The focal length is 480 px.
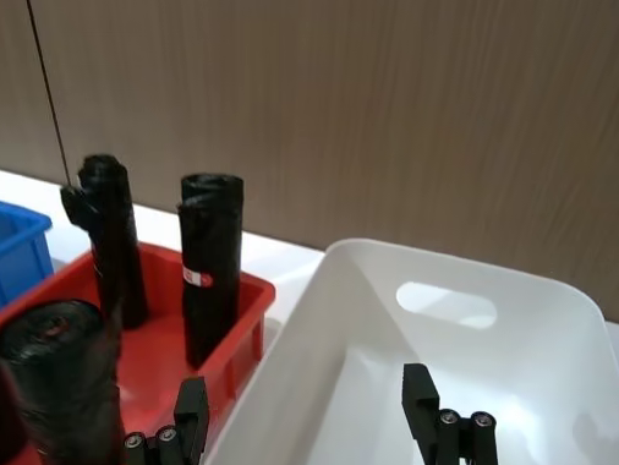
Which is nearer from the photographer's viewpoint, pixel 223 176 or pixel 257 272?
pixel 223 176

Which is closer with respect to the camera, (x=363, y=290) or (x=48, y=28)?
(x=363, y=290)

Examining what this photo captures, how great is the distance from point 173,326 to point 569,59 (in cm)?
42.0

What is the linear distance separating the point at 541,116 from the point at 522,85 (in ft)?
0.111

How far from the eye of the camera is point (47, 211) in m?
0.627

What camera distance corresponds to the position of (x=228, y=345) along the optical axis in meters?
0.343

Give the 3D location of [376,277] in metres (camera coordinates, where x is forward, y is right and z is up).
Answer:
(0.399, 0.055, -0.037)

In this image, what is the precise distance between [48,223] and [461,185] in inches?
16.35

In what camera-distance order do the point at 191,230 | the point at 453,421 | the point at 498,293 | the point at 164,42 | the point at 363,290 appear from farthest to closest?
1. the point at 164,42
2. the point at 363,290
3. the point at 498,293
4. the point at 191,230
5. the point at 453,421

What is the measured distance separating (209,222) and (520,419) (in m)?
0.284

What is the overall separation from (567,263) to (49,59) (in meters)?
0.644

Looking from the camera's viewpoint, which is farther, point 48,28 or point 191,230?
point 48,28

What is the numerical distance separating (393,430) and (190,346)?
17.7 centimetres

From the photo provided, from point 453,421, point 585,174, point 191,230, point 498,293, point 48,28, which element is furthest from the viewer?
point 48,28

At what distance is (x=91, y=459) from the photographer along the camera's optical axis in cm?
24.0

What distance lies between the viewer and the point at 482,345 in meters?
0.398

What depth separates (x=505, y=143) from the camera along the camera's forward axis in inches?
18.02

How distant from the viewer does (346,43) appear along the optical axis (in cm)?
46.2

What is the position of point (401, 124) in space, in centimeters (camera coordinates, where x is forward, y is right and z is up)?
(48.2, 9.2, 10.8)

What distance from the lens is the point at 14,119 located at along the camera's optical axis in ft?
2.161

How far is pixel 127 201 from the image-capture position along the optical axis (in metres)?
0.389

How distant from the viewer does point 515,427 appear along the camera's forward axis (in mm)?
375

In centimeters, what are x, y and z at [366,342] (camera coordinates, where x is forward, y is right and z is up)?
(42.9, 5.0, -9.7)
